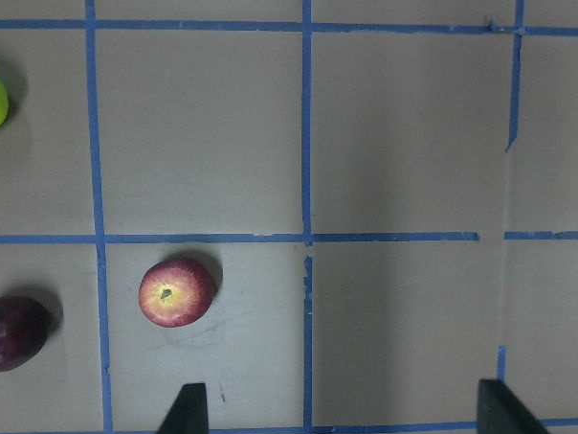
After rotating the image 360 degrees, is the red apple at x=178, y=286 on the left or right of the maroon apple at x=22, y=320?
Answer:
right
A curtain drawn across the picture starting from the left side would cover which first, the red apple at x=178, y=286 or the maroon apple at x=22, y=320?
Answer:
the maroon apple
